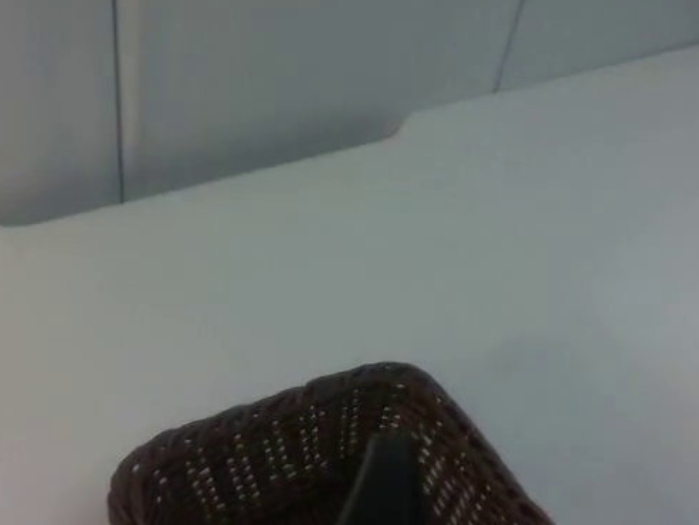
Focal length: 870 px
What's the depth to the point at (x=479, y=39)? Approximately 32.9 in.
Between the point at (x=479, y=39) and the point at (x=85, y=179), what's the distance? Approximately 15.6 in.
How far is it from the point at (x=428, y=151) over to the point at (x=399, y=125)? Approximately 2.3 in.
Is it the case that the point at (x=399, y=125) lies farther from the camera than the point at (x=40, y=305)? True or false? True.
